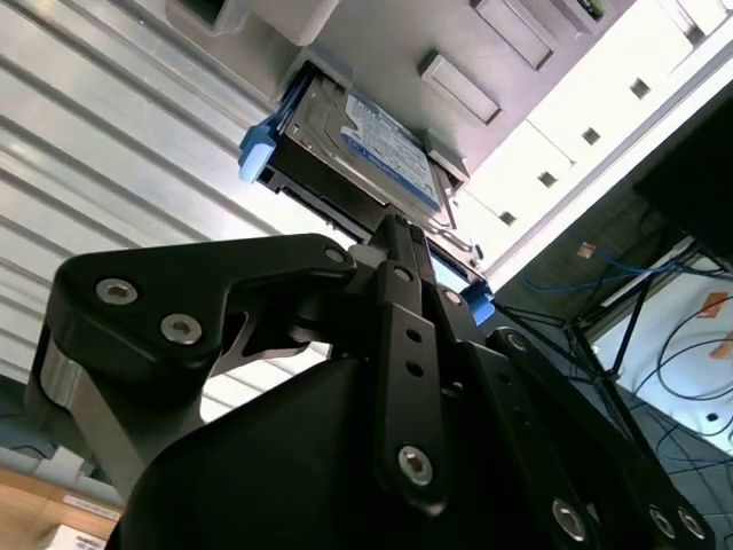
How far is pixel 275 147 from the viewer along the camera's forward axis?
159mm

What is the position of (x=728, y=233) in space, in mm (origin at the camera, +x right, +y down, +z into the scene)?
(724, -78, 892)

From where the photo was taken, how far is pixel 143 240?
358 millimetres

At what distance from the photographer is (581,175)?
0.33 meters

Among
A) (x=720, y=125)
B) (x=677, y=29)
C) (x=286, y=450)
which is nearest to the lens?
(x=286, y=450)

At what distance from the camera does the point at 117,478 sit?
7.0cm

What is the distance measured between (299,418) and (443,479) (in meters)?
0.02

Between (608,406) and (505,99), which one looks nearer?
(505,99)

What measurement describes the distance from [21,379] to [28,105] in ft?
0.92

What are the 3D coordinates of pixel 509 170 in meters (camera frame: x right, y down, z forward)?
(0.103, -0.074, 0.325)

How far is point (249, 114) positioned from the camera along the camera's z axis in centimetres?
30.5

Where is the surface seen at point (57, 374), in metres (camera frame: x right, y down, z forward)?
(-0.053, 0.018, 0.078)

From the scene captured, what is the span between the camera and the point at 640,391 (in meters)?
1.40

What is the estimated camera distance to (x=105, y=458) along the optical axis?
0.238ft

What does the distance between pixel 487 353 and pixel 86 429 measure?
79mm

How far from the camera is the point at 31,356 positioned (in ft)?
1.39

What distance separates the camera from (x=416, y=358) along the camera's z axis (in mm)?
88

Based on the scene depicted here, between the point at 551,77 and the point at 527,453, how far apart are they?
272mm

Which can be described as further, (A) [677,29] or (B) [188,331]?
(A) [677,29]

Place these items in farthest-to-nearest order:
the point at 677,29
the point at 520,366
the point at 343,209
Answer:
the point at 677,29 → the point at 343,209 → the point at 520,366

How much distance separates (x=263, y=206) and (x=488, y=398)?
285mm

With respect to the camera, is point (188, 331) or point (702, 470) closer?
point (188, 331)

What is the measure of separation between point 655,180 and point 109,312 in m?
1.34
